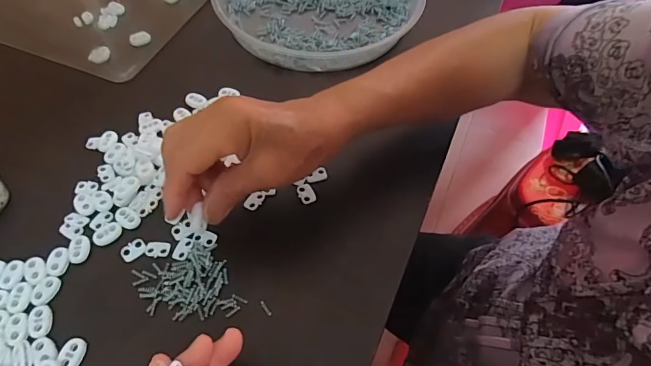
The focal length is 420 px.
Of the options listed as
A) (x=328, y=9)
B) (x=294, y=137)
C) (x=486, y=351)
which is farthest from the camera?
(x=328, y=9)

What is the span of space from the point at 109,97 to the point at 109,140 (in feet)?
0.209

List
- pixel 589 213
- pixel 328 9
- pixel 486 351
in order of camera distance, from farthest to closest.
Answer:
pixel 328 9 > pixel 486 351 > pixel 589 213

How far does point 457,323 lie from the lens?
0.391 m

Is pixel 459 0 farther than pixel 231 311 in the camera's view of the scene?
Yes

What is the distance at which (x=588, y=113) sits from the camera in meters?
0.309

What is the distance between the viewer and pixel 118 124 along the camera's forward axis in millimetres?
381

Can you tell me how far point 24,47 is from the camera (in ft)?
1.429

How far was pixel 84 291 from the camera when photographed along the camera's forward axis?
0.968 ft

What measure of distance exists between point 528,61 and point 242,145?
235mm

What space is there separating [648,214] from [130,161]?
0.369 meters

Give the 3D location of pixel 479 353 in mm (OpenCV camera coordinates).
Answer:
(119, 135, 345)

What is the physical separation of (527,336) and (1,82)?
0.552 meters

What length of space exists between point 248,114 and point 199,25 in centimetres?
28.6

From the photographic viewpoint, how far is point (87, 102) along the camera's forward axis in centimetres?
39.4

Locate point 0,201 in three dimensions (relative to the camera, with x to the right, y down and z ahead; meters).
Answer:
(-0.272, 0.015, 0.325)

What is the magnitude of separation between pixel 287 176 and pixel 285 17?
0.945 feet

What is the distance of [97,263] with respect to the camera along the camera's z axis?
1.009 ft

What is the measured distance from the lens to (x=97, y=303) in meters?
0.291

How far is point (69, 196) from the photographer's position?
0.338 meters

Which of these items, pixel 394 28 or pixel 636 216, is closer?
pixel 636 216

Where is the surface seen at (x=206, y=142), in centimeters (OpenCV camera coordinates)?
(-7.2, -2.5, 24.3)

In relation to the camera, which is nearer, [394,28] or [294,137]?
[294,137]
